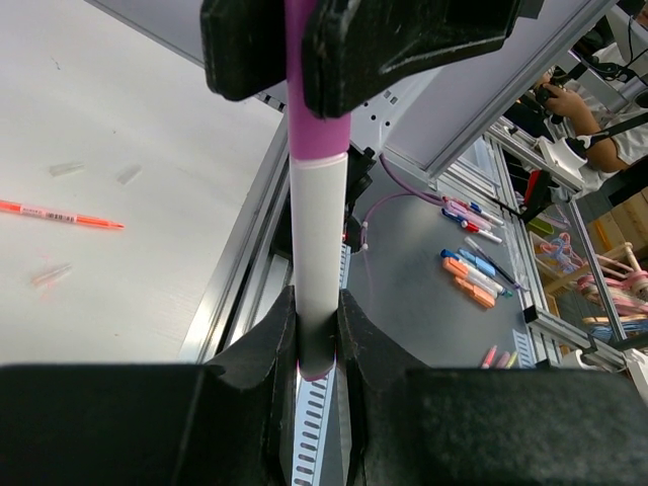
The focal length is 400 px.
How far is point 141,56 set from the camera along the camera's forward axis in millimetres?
615

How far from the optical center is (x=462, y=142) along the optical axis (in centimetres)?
79.5

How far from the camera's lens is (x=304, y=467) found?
15.23 inches

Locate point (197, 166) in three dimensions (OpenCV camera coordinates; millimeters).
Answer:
(-176, -111, 543)

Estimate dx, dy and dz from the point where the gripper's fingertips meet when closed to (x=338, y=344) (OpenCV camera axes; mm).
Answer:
(5, 6, -46)

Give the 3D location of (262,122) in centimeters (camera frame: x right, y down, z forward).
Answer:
(-10.8, -21.4, 67.6)

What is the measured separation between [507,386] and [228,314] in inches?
17.15

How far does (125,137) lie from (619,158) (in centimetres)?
150.4

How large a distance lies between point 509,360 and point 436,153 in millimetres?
438

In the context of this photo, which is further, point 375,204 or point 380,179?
point 380,179

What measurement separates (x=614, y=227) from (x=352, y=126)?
3.929 meters

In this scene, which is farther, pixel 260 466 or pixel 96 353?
pixel 96 353

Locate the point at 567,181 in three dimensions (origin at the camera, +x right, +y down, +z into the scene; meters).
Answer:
(0.794, -0.213, 1.282)

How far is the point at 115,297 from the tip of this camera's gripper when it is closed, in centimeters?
31.8

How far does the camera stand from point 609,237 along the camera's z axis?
3456 mm

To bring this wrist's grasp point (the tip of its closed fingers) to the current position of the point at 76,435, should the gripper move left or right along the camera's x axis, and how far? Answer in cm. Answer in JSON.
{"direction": "left", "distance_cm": 1.8}

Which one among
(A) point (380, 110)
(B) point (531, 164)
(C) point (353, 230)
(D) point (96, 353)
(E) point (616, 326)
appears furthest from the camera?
(E) point (616, 326)

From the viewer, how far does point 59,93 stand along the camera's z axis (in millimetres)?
495

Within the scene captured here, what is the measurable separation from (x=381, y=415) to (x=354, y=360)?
0.032 m

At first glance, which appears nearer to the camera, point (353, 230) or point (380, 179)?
point (353, 230)

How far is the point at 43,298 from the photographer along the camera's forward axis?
14.01 inches

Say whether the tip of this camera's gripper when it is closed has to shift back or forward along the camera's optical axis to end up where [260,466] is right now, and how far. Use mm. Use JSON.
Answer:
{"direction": "back", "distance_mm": 83}

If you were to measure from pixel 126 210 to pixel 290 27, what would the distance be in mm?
445

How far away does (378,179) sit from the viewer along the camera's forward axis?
747 millimetres

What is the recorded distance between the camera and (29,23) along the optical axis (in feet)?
1.757

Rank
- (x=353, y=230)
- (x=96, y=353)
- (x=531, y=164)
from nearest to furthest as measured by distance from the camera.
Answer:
(x=96, y=353) < (x=353, y=230) < (x=531, y=164)

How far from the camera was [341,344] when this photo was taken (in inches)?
3.75
